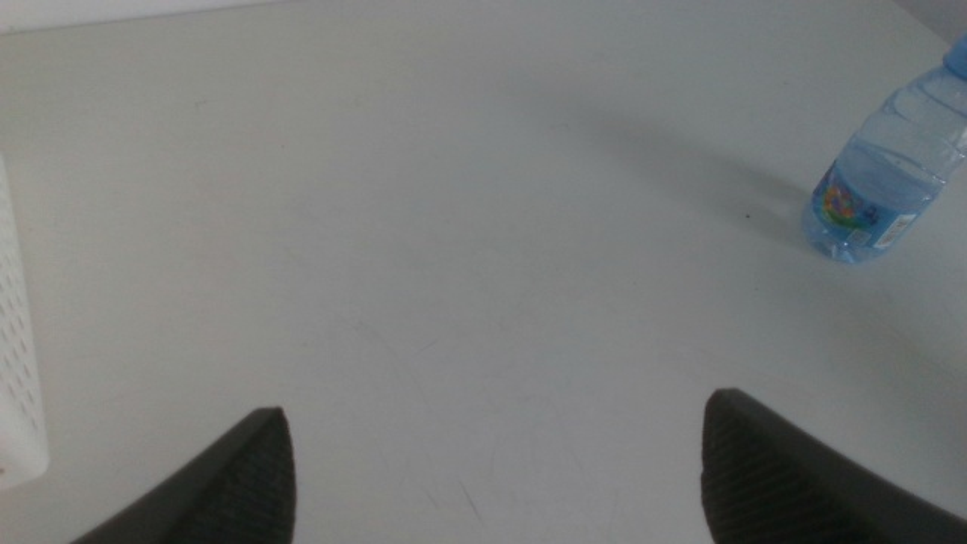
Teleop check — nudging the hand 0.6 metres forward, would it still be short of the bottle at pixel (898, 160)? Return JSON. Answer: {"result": false}
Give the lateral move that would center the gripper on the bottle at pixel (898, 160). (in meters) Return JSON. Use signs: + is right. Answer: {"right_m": 0.243}
